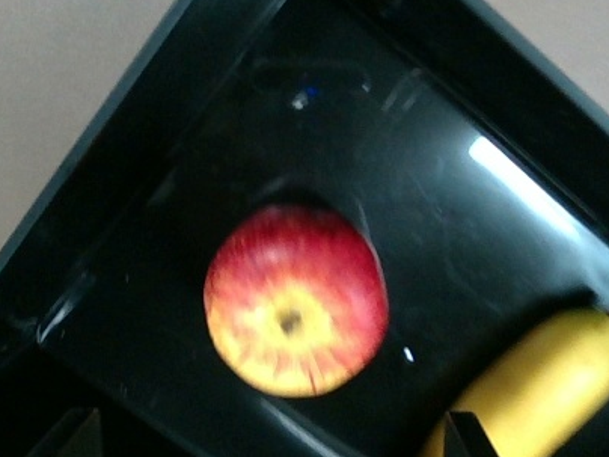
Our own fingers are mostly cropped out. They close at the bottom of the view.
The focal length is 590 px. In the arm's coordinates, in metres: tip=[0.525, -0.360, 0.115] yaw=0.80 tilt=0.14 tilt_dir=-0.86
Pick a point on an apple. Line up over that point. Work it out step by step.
Apple: at (296, 299)
Going straight down, the gripper lands at: (282, 363)
Error right in the picture ≈ 0.005 m
Error up in the picture ≈ 0.025 m
Picture right, in the arm's axes = (cos(yaw), sin(yaw)) = (cos(0.80), sin(0.80)) = (0.697, 0.717)
Picture up, in the arm's axes = (-sin(yaw), cos(yaw)) = (-0.717, 0.697)
Move = error right × picture right + error up × picture up = 0.005 × (0.697, 0.717) + 0.025 × (-0.717, 0.697) = (-0.014, 0.021) m
New position = tip + move = (0.525, -0.360) + (-0.014, 0.021) = (0.511, -0.339) m
Distance to move = √((-0.014)² + 0.021²) = 0.025 m
Already lined up (within 0.02 m)? 0.025 ≥ 0.02, so no
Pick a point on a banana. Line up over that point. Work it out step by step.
Banana: at (564, 370)
Going straight down, the gripper lands at: (282, 363)
Error right in the picture ≈ 0.117 m
Error up in the picture ≈ -0.020 m
Picture right, in the arm's axes = (cos(yaw), sin(yaw)) = (cos(0.80), sin(0.80)) = (0.697, 0.717)
Picture up, in the arm's axes = (-sin(yaw), cos(yaw)) = (-0.717, 0.697)
Move = error right × picture right + error up × picture up = 0.117 × (0.697, 0.717) + (-0.020) × (-0.717, 0.697) = (0.096, 0.070) m
New position = tip + move = (0.525, -0.360) + (0.096, 0.070) = (0.621, -0.290) m
Distance to move = √(0.096² + 0.070²) = 0.119 m
Already lined up (within 0.02 m)? 0.119 ≥ 0.02, so no
